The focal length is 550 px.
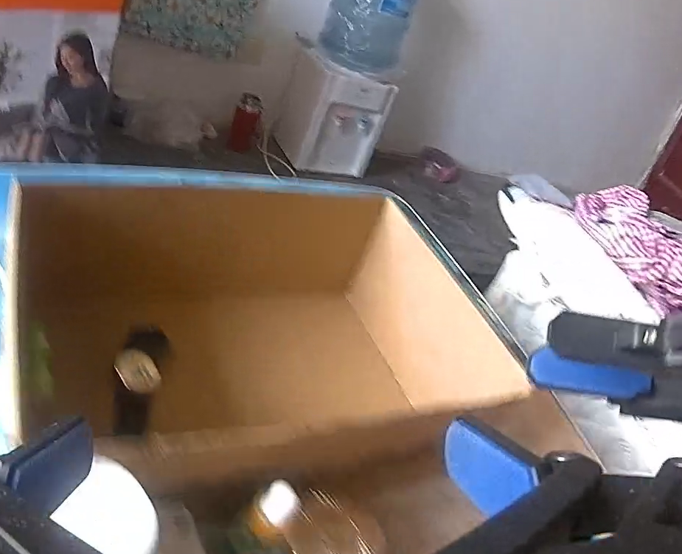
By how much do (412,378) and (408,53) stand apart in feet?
5.65

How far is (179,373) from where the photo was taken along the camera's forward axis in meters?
0.40

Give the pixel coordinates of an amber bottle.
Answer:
[308,527]

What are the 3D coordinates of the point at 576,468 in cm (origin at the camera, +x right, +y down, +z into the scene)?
(4.5, 3.5, 9.1)

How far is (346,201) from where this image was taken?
0.47m

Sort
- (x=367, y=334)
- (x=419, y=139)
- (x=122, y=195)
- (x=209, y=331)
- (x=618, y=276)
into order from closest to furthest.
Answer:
(x=122, y=195), (x=209, y=331), (x=367, y=334), (x=618, y=276), (x=419, y=139)

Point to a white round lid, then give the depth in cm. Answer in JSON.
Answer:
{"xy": [113, 515], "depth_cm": 19.8}

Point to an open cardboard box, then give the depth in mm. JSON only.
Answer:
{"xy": [426, 297], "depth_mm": 444}

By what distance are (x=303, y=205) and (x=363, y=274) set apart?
9.9 centimetres

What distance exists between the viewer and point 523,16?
6.432ft

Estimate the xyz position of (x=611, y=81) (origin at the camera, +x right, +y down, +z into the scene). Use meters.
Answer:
(1.343, -0.945, 2.337)

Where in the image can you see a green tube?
(37, 357)

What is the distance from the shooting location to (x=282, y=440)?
0.848 feet

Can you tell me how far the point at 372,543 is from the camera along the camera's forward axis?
12.06 inches

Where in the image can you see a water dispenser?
[346,113]

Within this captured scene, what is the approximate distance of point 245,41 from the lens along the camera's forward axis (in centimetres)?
167.4

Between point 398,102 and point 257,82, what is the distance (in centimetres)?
55.9

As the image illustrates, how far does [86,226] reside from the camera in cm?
38.0

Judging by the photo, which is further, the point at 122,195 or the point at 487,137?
the point at 487,137

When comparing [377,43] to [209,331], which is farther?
[377,43]

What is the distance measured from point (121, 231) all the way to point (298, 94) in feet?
4.87

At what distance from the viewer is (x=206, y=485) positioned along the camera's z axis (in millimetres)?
266
